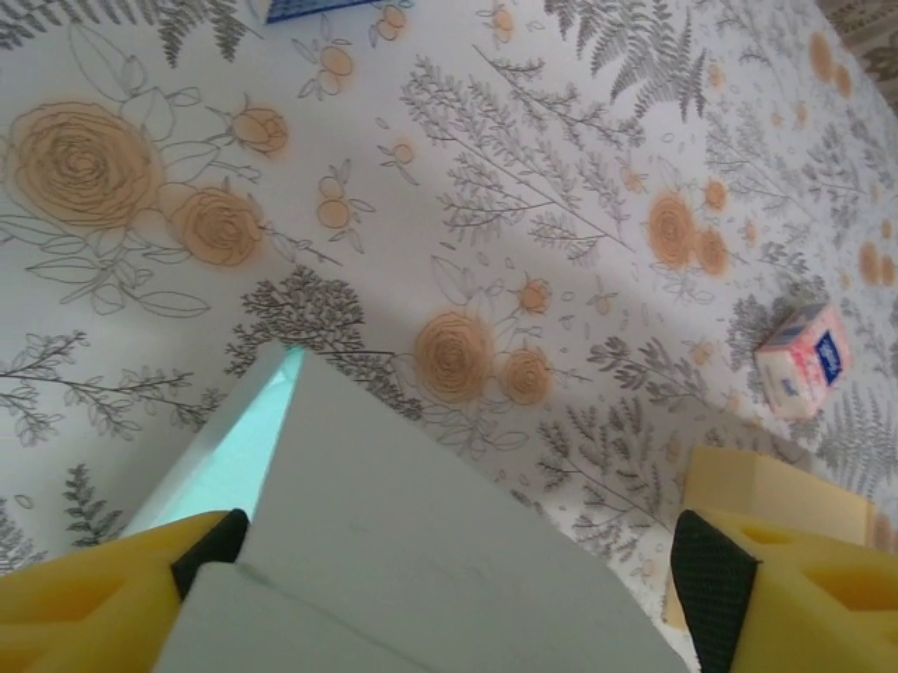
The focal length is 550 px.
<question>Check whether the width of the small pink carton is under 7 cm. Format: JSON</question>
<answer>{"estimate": true}</answer>
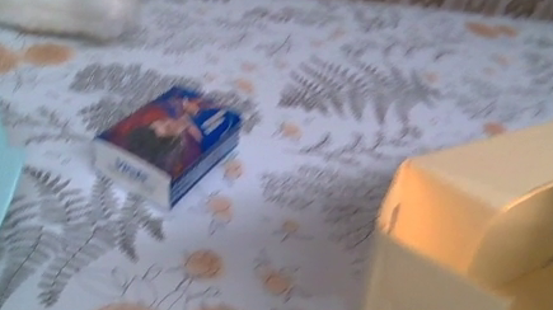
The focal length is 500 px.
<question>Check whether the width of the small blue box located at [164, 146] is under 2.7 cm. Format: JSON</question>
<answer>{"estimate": false}</answer>
